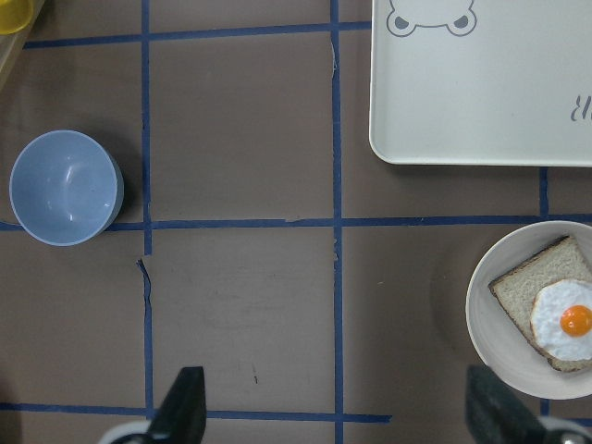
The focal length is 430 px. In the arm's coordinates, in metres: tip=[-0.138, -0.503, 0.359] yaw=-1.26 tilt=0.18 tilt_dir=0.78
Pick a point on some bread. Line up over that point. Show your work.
Bread: pixel (561, 261)
Spot straight below the gripper: (336, 283)
Gap right in the image ≈ 0.253 m
Gap up in the image ≈ 0.024 m
Image right, in the arm's axes = (cos(yaw), sin(yaw)) = (cos(-1.26), sin(-1.26)) = (0.306, -0.952)
Image up, in the arm's axes = (-sin(yaw), cos(yaw)) = (0.952, 0.306)
Move = gap right × image right + gap up × image up = 0.253 × (0.306, -0.952) + 0.024 × (0.952, 0.306) = (0.100, -0.234) m
Goal = tip + move = (-0.138, -0.503) + (0.100, -0.234) = (-0.038, -0.737) m
Length of the move = √(0.100² + (-0.234)²) = 0.254 m
Lined up to begin with (within 0.02 m)? 0.254 ≥ 0.02, so no
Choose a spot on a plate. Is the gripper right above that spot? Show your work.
Plate: pixel (502, 347)
Spot straight below the gripper: (336, 283)
Gap right in the image ≈ 0.193 m
Gap up in the image ≈ -0.077 m
Image right, in the arm's axes = (cos(yaw), sin(yaw)) = (cos(-1.26), sin(-1.26)) = (0.306, -0.952)
Image up, in the arm's axes = (-sin(yaw), cos(yaw)) = (0.952, 0.306)
Move = gap right × image right + gap up × image up = 0.193 × (0.306, -0.952) + (-0.077) × (0.952, 0.306) = (-0.014, -0.207) m
Goal = tip + move = (-0.138, -0.503) + (-0.014, -0.207) = (-0.152, -0.710) m
Length of the move = √((-0.014)² + (-0.207)²) = 0.207 m
Lined up (within 0.02 m)? 0.207 ≥ 0.02, so no
